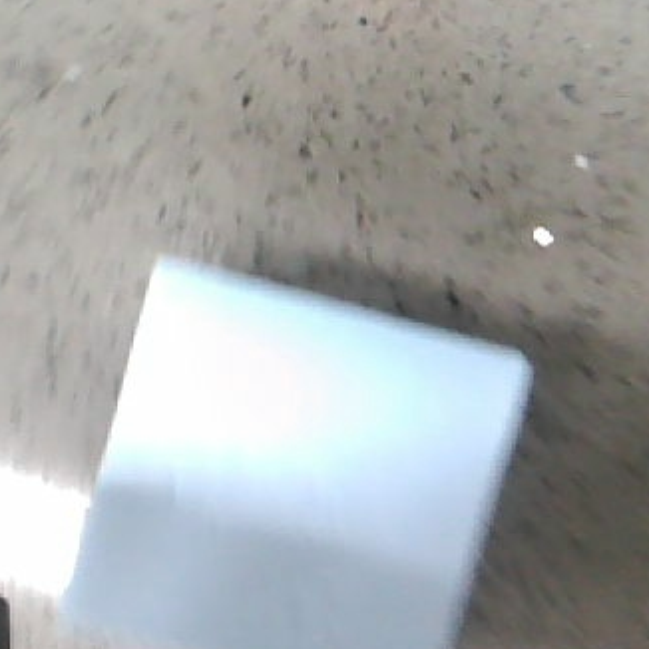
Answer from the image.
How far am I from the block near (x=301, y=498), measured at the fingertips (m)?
0.029 metres
